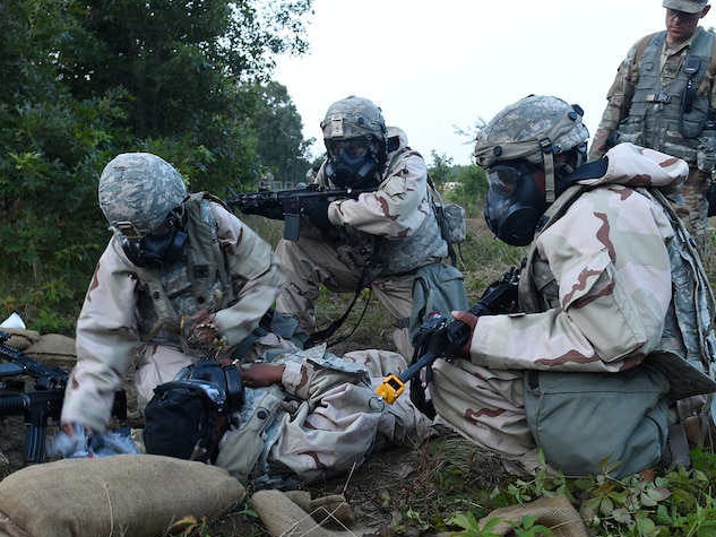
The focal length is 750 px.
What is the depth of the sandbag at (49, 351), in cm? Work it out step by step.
Opposite edges: (23, 350), (74, 364)
Physical size ≈ 31.2 cm
Apparent size = √((74 - 23)² + (364 - 350)²) = 53 px
Distance = focal length · physical size / apparent size = 750 · 31.2 / 53 = 441.5 cm
